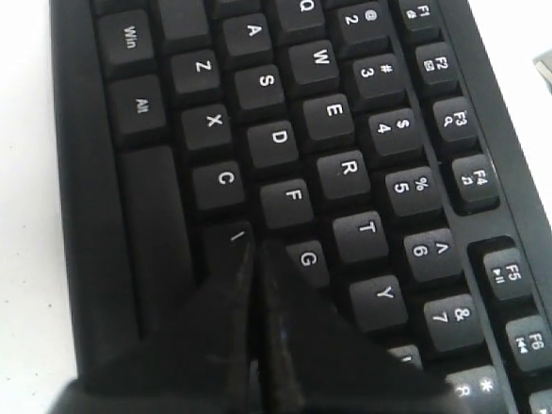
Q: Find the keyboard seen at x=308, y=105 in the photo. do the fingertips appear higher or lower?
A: Lower.
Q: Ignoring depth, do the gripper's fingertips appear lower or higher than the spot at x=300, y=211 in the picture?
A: Lower.
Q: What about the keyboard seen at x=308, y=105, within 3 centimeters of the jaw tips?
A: No.
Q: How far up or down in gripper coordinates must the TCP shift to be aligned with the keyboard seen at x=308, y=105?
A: Up by 4.1 centimeters.
